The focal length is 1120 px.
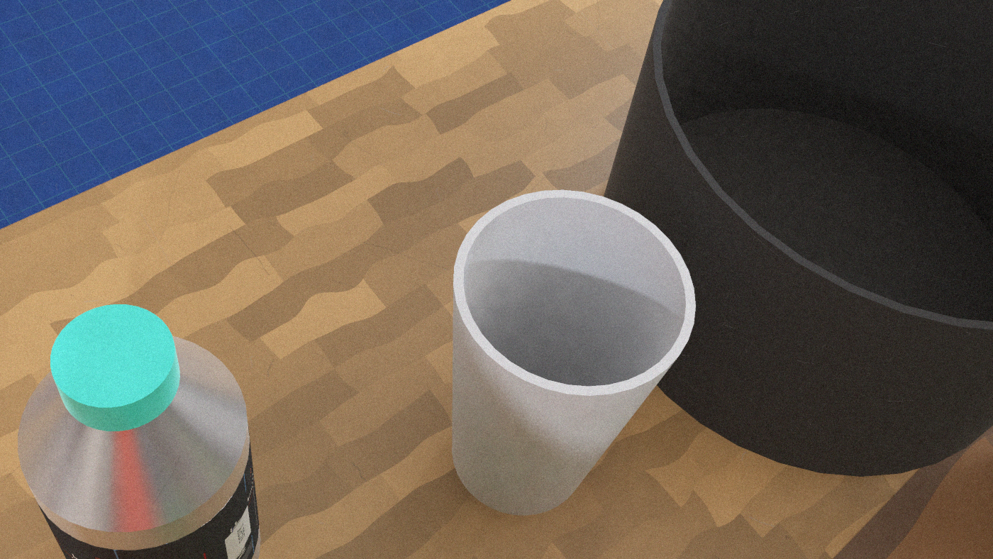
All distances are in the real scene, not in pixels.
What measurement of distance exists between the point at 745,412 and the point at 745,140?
160mm

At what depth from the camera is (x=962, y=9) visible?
1.568 ft

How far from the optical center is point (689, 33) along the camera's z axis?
1.537 feet

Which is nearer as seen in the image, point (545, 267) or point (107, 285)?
point (545, 267)

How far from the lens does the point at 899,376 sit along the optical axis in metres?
0.374

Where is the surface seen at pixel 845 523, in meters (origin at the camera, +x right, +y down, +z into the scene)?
(0.134, 0.094, 0.430)

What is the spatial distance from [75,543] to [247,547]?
0.065 meters

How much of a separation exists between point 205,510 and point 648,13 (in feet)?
1.219

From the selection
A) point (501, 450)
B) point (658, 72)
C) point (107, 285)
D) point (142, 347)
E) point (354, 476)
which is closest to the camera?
point (142, 347)

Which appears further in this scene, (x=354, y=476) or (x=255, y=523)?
(x=354, y=476)

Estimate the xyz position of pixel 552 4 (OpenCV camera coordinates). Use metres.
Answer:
(0.028, -0.140, 0.573)

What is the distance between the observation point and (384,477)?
1.365ft

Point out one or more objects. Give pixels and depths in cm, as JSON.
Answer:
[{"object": "cup", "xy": [561, 324], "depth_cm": 40.3}]

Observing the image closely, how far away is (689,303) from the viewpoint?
33.7cm

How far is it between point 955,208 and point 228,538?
366 millimetres

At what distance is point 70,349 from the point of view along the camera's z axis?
28.1 cm

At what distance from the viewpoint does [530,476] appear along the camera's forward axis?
0.376 meters

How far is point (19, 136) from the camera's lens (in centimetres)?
157.7
